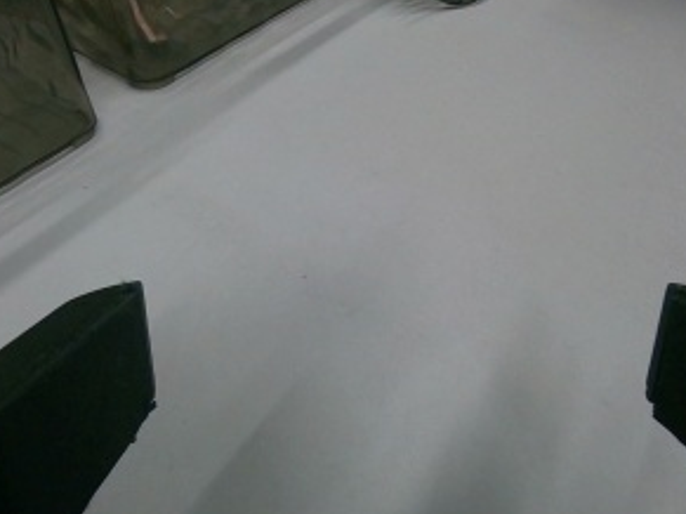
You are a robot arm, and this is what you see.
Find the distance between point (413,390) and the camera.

Approximately 13.3 centimetres

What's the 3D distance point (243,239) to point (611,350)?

Approximately 11.4 centimetres

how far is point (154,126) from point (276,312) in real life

Approximately 9.4 centimetres

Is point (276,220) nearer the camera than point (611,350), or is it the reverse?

Point (611,350)

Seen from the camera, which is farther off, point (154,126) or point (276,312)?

Point (154,126)

